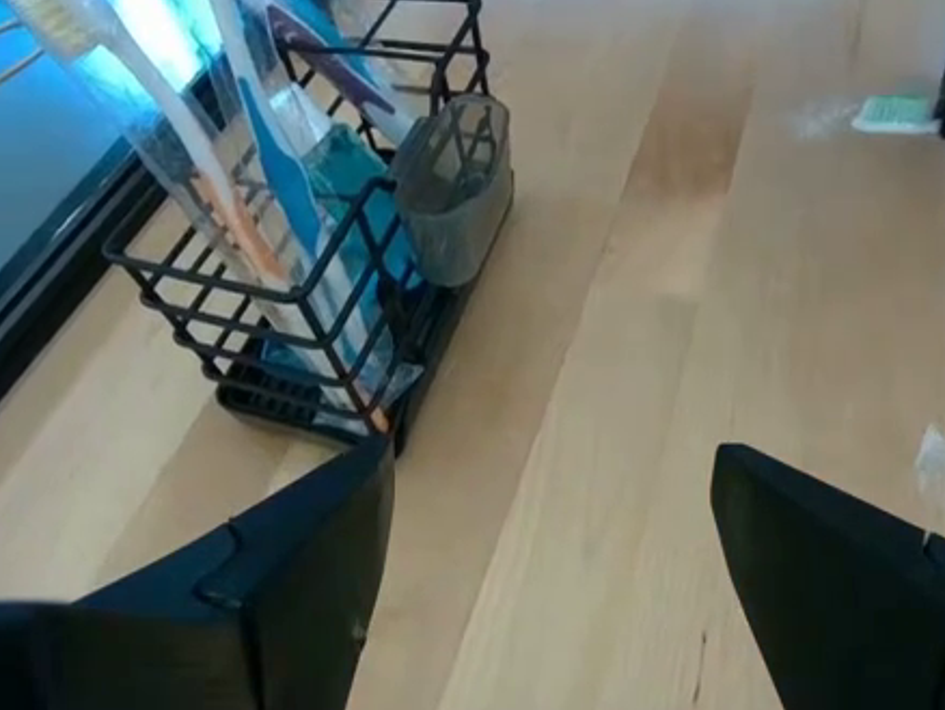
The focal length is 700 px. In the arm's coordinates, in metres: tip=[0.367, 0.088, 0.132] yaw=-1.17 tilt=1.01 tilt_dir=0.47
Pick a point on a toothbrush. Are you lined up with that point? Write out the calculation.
Toothbrush: at (72, 18)
Going straight down, the gripper lands at: (572, 679)
Gap right in the picture ≈ -0.104 m
Gap up in the picture ≈ 0.106 m
Picture right, in the arm's axes = (cos(yaw), sin(yaw)) = (cos(-1.17), sin(-1.17)) = (0.390, -0.921)
Picture up, in the arm's axes = (-sin(yaw), cos(yaw)) = (0.921, 0.390)
Move = gap right · picture right + gap up · picture up = -0.104 · (0.390, -0.921) + 0.106 · (0.921, 0.390) = (0.057, 0.137) m
Goal = tip + move = (0.367, 0.088) + (0.057, 0.137) = (0.424, 0.225) m
Distance to move = √(0.057² + 0.137²) = 0.148 m
Lined up (within 0.02 m)? 0.148 ≥ 0.02, so no
